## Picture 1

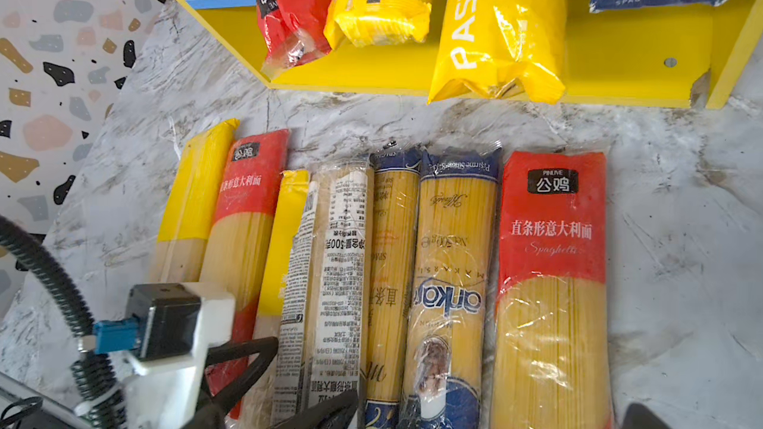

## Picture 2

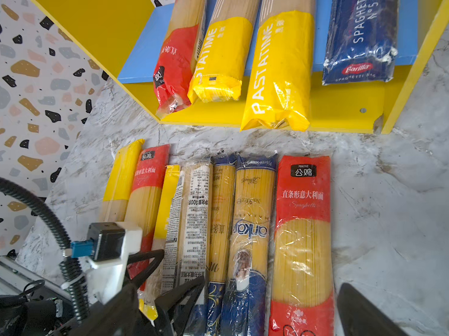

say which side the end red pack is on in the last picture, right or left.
right

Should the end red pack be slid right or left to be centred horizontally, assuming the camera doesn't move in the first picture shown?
left

